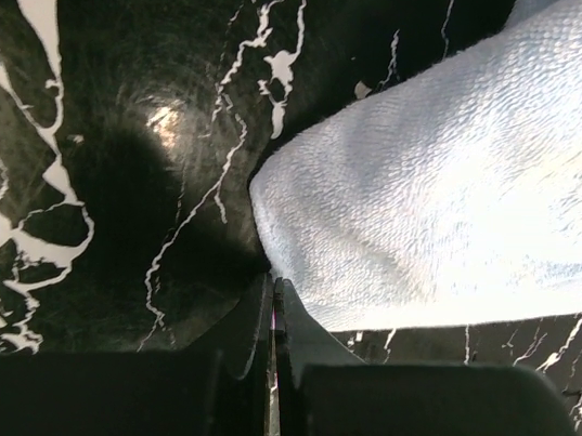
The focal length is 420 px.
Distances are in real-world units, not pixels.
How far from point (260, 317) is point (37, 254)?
6.8 cm

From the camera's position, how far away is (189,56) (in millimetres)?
120

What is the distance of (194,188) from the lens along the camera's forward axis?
0.132 m

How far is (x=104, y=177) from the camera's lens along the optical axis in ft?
0.392

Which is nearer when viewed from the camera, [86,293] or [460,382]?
[460,382]

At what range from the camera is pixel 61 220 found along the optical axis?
117 mm

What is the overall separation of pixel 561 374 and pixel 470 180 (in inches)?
8.96

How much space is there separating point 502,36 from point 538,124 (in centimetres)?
2.6

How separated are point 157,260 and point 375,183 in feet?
0.235

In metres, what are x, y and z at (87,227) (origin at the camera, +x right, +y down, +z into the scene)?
(-0.059, 0.003, 0.121)

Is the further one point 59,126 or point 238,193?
point 238,193

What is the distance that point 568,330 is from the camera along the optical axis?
0.258 meters

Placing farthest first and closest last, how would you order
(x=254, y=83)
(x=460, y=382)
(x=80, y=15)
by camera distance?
(x=254, y=83), (x=80, y=15), (x=460, y=382)

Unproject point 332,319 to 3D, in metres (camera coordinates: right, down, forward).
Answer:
(0.015, 0.038, 0.157)

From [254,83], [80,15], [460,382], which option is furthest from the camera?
[254,83]

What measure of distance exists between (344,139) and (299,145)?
0.046 ft

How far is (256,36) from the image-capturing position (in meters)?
0.127

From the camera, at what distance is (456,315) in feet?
0.497

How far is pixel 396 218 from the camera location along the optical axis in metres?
0.127

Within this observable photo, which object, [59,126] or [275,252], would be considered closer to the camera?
[59,126]

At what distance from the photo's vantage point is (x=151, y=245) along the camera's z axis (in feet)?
0.429

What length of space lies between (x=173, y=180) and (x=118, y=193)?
0.054ft

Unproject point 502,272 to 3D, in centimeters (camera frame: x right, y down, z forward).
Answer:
(6.9, 1.8, 13.8)
